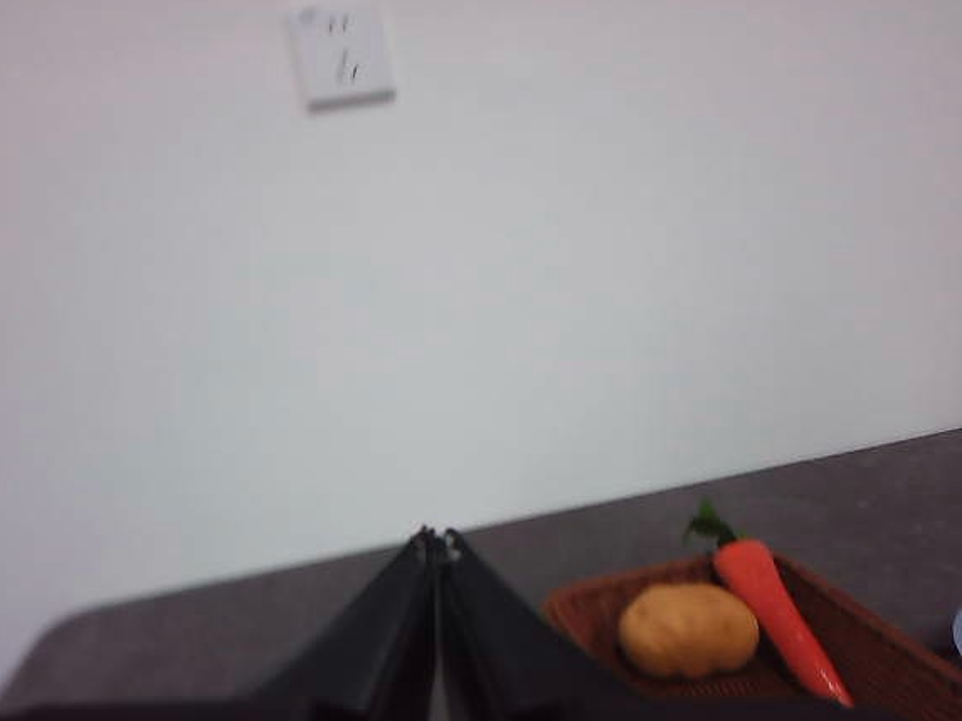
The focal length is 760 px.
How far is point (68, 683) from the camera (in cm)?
66.4
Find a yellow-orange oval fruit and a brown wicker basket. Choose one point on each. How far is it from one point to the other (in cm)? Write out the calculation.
Yellow-orange oval fruit: at (690, 631), depth: about 51.6 cm
Brown wicker basket: at (888, 673), depth: about 46.5 cm
Difference across the image: about 10.4 cm
Depth difference = 51.6 - 46.5 = 5.1 cm
Total distance = sqrt(difference across the image^2 + depth difference^2) = sqrt(10.4^2 + 5.1^2) = 11.6 cm
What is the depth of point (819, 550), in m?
0.70
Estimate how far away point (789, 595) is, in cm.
54.3
